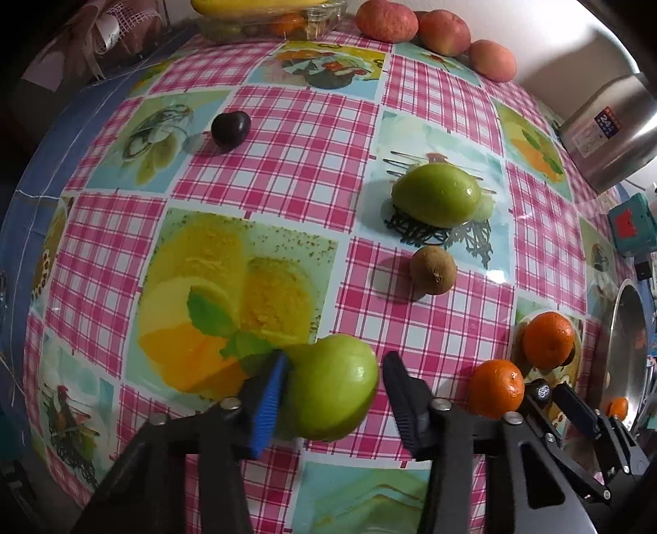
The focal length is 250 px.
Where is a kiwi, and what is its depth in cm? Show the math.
Position in the image: (433, 269)
Endpoints: (428, 245), (438, 295)
Size in the image = sqrt((438 - 428)^2 + (295 - 245)^2) = 51 px
True size ≈ 2.6 cm
Distance = focal length * true size / size in the image = 250 * 2.6 / 51 = 12.7 cm
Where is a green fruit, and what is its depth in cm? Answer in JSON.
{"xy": [330, 386], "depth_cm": 9.1}
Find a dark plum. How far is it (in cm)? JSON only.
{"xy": [230, 129], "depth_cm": 12.8}
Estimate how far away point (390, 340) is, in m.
0.13
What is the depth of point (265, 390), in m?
0.09
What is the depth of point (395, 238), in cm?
14.3
